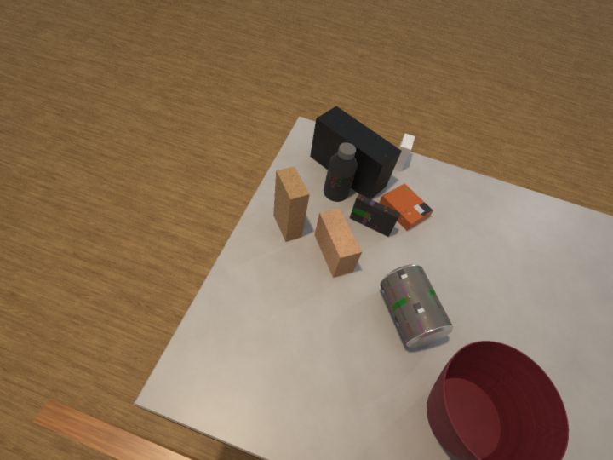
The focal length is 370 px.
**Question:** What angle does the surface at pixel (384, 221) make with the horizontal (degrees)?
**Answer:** 90

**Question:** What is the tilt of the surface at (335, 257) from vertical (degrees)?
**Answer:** 1

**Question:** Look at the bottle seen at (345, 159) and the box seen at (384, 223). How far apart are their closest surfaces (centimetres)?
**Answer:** 3

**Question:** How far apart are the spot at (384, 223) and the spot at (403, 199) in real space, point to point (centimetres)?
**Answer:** 8

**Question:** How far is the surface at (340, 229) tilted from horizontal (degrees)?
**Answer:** 0

